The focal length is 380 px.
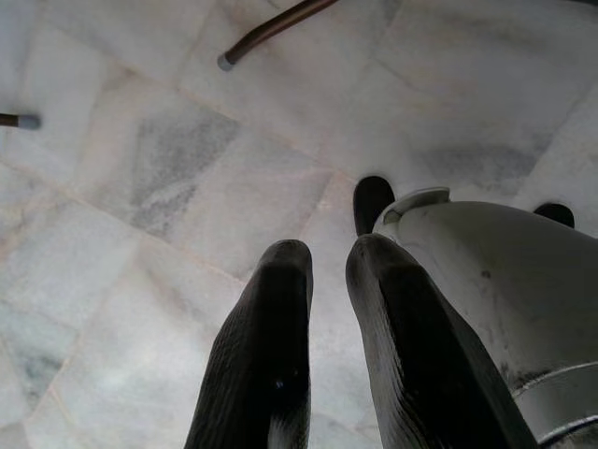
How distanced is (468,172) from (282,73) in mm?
349

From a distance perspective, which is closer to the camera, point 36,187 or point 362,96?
point 362,96

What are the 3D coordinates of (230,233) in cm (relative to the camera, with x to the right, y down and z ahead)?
(-12.7, 1.9, 66.4)

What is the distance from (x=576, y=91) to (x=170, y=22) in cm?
67.3

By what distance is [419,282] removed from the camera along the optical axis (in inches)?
2.73

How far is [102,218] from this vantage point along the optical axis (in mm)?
686

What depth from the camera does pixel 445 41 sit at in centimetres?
60.6

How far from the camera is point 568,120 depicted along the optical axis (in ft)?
1.97

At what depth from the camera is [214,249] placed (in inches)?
26.34

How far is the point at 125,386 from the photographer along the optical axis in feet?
2.31

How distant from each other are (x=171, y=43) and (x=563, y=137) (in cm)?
66.8

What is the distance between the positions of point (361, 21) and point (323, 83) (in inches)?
4.47

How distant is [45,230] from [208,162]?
0.34m

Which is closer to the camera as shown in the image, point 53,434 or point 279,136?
point 279,136

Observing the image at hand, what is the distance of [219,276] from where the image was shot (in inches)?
26.44

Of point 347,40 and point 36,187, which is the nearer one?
point 347,40

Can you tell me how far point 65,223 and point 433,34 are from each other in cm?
72.1

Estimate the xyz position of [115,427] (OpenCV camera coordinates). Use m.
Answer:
(-0.356, 0.389, 0.715)

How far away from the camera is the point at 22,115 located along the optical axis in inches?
26.53

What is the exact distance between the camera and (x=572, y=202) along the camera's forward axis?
61.2cm

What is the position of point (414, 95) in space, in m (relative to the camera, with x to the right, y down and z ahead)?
(0.183, -0.207, 0.617)
